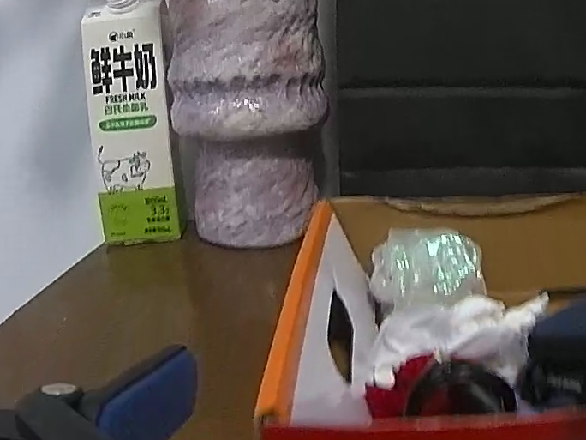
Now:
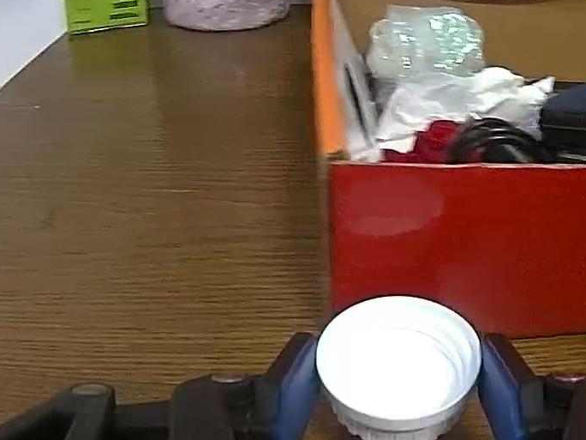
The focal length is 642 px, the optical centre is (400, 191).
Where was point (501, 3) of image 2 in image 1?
[506, 217]
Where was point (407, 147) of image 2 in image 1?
[390, 381]
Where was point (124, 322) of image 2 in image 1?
out of view
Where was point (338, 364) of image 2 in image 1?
out of view
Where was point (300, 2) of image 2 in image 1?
hidden
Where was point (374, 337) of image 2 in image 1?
out of view
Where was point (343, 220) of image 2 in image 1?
out of view
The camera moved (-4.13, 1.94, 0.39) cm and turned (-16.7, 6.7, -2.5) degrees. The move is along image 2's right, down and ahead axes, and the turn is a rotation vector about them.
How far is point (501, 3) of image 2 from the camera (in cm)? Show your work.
Match in image 1: (506, 217)
Lens distortion: too large to triangulate
Depth ≈ 38.3 cm
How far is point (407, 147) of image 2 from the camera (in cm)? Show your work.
Match in image 1: (390, 381)
Lens distortion: too large to triangulate
Depth ≈ 27.0 cm
